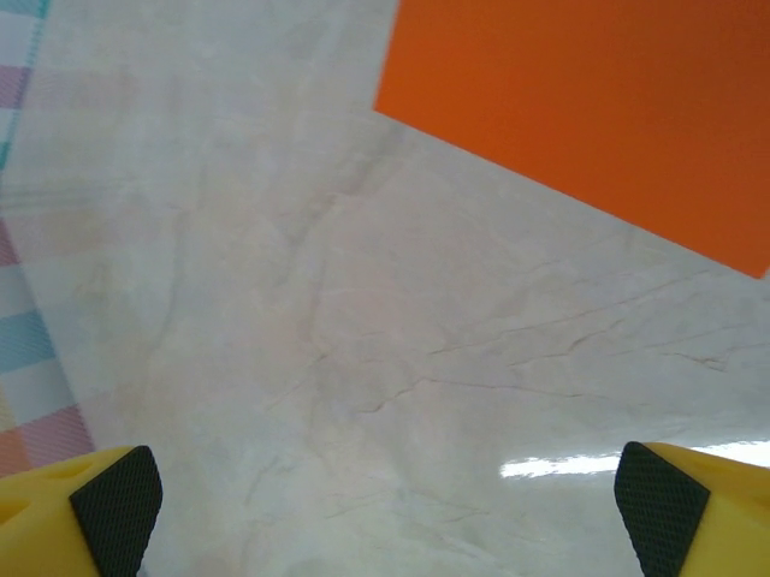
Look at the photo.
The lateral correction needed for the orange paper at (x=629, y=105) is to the right.
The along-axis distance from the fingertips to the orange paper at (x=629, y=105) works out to 4.9 in.
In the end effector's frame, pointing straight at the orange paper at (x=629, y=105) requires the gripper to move up.
